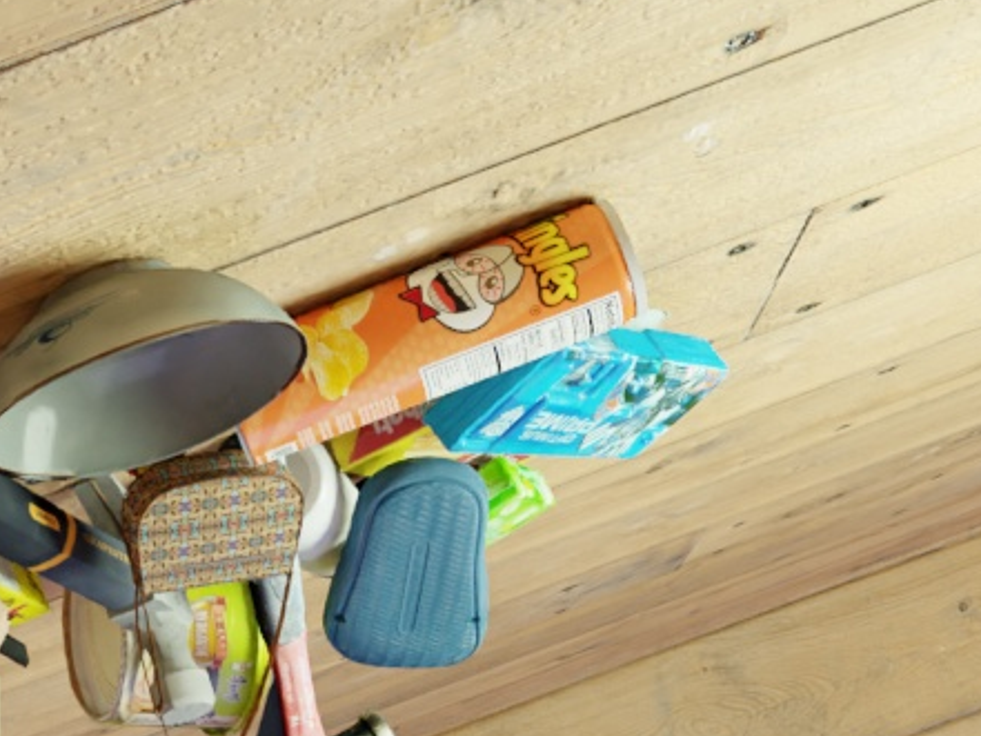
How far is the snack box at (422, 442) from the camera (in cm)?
125.4
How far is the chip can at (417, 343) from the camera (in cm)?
101.8
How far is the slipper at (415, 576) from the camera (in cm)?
125.7
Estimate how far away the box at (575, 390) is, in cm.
117.0
